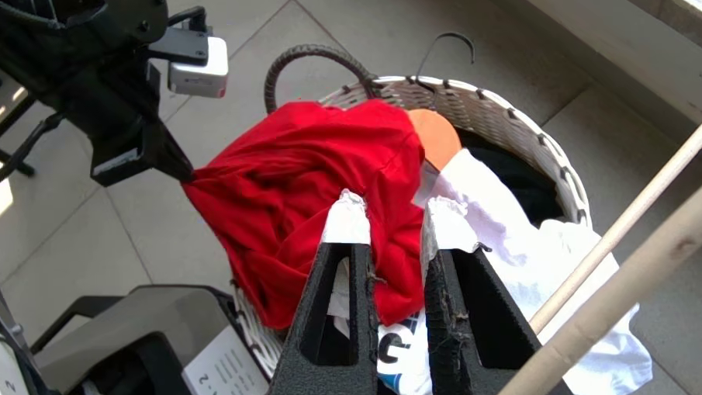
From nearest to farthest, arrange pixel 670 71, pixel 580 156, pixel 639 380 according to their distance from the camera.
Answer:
pixel 639 380
pixel 670 71
pixel 580 156

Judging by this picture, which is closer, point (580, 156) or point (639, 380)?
point (639, 380)

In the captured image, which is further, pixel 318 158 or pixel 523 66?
pixel 523 66

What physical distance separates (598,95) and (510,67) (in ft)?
0.48

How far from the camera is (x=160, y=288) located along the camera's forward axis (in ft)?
2.29

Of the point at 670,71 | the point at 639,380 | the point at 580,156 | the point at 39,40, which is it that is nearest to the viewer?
the point at 39,40

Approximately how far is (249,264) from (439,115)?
230mm

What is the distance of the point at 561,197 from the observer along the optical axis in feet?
1.51

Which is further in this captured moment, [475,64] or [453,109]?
[475,64]

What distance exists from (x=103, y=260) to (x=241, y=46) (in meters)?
0.55

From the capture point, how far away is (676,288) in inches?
26.06

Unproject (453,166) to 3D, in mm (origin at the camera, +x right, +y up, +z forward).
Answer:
(94, 28, 467)

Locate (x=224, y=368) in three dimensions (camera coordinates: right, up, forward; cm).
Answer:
(-15.2, -20.6, 60.1)

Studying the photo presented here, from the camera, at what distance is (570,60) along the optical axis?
2.630 ft

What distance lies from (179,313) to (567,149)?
60.5cm

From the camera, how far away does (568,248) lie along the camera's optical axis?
39.1 centimetres

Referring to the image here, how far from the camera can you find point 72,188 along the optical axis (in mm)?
1206

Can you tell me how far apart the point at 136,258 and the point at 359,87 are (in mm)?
716

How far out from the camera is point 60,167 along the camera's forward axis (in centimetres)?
124.8

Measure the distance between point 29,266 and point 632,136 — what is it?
1.30 m

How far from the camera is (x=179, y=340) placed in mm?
645

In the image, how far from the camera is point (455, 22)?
0.91 metres

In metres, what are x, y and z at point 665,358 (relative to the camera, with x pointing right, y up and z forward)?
(0.411, -0.210, 0.644)
